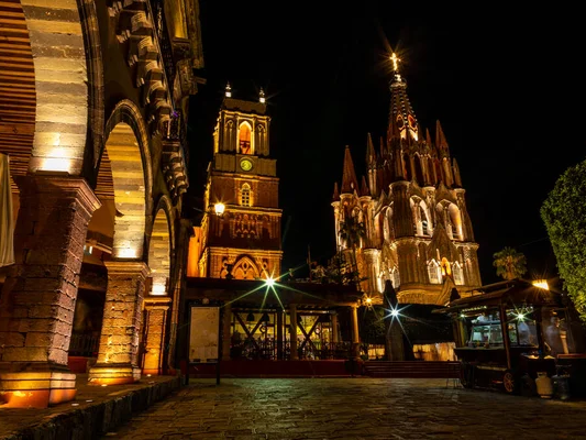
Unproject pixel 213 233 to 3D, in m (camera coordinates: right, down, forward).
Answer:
(-7.57, 1.32, 37.42)

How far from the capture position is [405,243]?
48.2 m

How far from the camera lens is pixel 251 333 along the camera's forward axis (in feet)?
86.8

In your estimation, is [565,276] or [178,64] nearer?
[178,64]

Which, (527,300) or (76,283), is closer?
(76,283)

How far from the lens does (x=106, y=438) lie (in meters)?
4.31

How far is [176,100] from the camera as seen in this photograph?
13.7 m

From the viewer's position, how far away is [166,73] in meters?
9.97

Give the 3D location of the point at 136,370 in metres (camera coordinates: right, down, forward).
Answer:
(-3.50, 3.37, 8.76)

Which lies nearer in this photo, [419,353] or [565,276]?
[565,276]

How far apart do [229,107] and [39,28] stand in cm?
3921

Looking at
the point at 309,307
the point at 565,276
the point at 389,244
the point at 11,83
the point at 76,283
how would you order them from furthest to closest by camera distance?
the point at 389,244
the point at 309,307
the point at 565,276
the point at 11,83
the point at 76,283

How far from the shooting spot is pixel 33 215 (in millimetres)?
5311

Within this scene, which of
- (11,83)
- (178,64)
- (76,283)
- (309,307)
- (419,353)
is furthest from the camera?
(419,353)

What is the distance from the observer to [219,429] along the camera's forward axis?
185 inches

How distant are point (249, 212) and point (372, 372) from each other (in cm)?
2235

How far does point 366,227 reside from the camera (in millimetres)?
55106

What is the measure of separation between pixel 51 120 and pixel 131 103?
2.09 m

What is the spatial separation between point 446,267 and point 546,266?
34.3 feet

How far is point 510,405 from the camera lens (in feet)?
23.3

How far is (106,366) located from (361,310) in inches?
939

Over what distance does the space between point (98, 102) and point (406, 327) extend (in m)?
29.8

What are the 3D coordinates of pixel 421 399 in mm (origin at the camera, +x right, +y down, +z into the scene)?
(2626, 3671, 8014)
